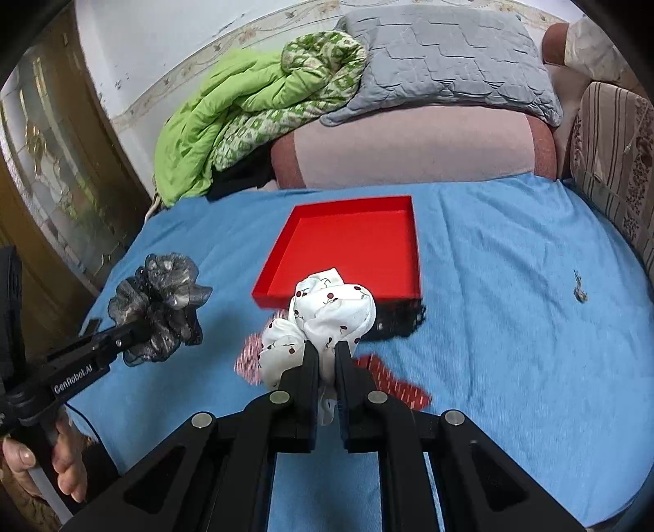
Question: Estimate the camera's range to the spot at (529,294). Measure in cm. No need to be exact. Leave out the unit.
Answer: 26

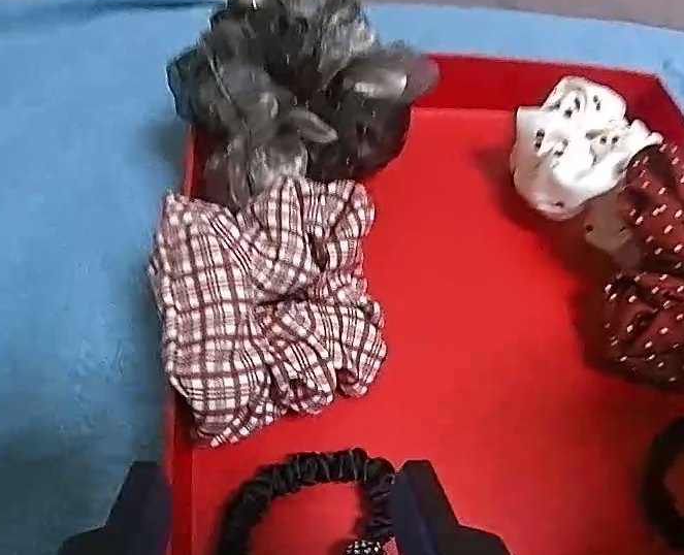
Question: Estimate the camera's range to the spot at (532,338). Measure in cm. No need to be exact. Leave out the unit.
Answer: 23

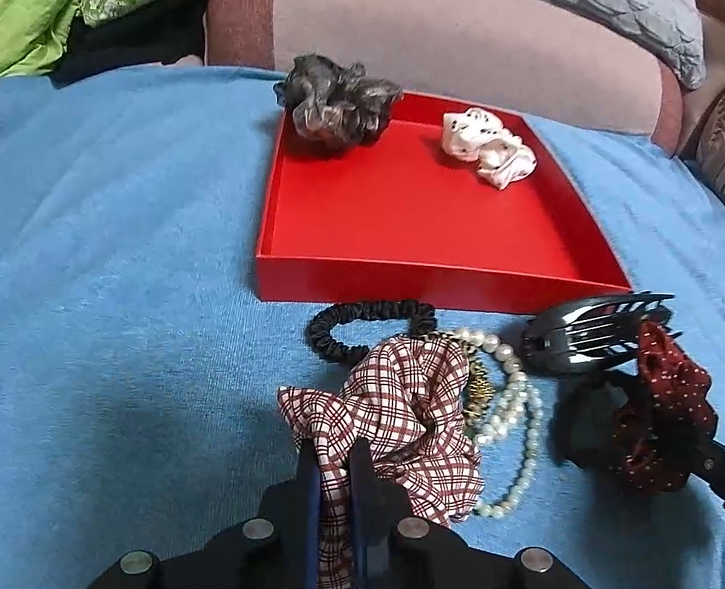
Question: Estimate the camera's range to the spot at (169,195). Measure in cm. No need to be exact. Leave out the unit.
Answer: 26

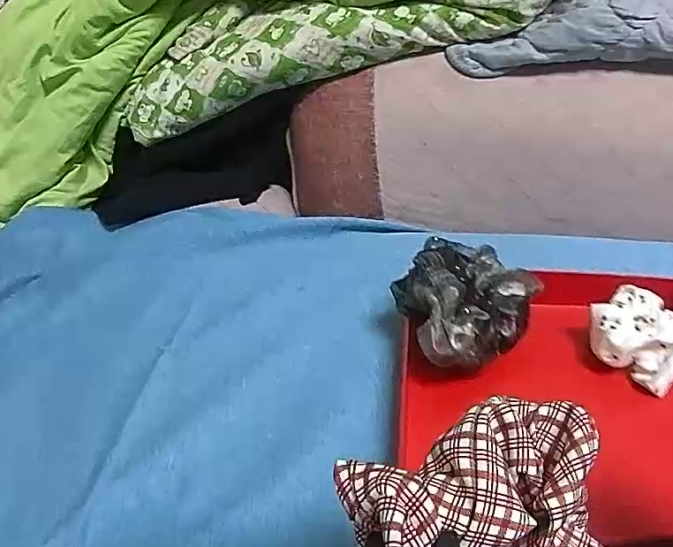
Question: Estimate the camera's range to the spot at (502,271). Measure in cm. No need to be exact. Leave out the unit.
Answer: 37

